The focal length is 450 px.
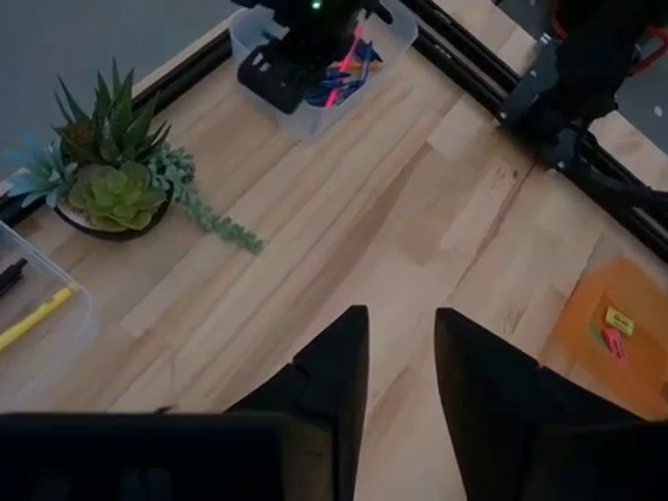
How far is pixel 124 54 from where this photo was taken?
146.6 cm

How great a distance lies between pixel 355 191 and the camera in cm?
54.5

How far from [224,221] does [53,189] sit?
0.154 metres

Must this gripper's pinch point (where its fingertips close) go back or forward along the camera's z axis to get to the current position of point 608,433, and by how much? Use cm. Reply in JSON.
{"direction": "back", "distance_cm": 6.6}

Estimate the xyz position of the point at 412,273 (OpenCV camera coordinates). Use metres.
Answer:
(0.094, 0.027, 0.531)

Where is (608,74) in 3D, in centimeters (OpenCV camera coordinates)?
(31.7, -20.4, 49.6)

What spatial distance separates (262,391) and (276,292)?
0.420 metres

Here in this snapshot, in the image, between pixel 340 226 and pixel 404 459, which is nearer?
pixel 404 459

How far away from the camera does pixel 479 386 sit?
7.5 cm

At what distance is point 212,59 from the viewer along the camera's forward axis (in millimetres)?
541

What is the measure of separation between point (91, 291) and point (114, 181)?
115 mm

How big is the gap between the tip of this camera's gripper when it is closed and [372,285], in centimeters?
40.6

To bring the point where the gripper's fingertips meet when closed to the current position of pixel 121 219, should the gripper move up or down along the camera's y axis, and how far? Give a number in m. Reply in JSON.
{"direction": "up", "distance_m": 0.047}

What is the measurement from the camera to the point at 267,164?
1.725 ft

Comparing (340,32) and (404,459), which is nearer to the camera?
(340,32)

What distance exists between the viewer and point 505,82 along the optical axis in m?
0.647

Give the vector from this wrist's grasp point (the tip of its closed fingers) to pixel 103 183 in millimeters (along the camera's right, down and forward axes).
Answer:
(-212, -77, 286)

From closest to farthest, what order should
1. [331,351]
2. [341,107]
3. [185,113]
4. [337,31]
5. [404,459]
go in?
[331,351], [337,31], [404,459], [185,113], [341,107]

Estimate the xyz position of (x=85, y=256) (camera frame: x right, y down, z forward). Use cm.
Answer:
(-23.7, 0.6, 44.8)

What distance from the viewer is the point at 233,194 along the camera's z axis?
50.4 centimetres

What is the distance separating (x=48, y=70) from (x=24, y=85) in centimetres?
8.1

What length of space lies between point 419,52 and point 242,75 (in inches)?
14.07

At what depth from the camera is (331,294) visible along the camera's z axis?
1.637 feet

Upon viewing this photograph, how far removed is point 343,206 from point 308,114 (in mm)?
112

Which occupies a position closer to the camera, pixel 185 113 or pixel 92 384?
pixel 92 384

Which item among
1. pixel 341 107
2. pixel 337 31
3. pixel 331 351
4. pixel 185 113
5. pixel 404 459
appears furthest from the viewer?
pixel 341 107

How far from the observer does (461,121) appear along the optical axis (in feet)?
2.041
